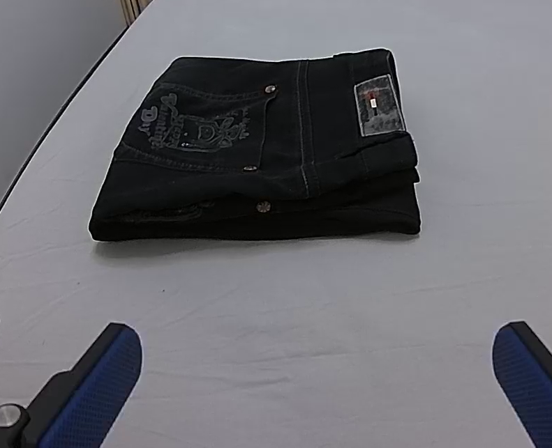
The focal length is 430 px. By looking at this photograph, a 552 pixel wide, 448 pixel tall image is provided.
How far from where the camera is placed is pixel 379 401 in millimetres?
229

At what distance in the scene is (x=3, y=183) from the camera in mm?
1339

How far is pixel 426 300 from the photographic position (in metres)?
0.273

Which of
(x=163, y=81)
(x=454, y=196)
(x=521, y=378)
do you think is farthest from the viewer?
(x=163, y=81)

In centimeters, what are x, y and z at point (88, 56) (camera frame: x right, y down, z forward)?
(-95.1, -81.2, 188.0)

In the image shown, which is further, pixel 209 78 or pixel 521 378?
pixel 209 78

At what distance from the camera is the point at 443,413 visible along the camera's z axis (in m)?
0.217

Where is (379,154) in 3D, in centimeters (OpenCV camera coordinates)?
(8.2, -5.6, 33.5)

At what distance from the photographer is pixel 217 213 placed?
325mm

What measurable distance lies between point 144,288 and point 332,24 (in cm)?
52.1

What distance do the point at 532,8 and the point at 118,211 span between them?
84.9 cm

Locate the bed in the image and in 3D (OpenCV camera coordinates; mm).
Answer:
(525, 275), at (178, 40, 271)

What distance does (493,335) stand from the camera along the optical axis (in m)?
0.246

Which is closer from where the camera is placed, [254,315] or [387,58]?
[254,315]

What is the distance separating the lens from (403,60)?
517 millimetres

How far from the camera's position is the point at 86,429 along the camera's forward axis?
80 mm

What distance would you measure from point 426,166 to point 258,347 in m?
0.219

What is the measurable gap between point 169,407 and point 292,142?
24.5 cm
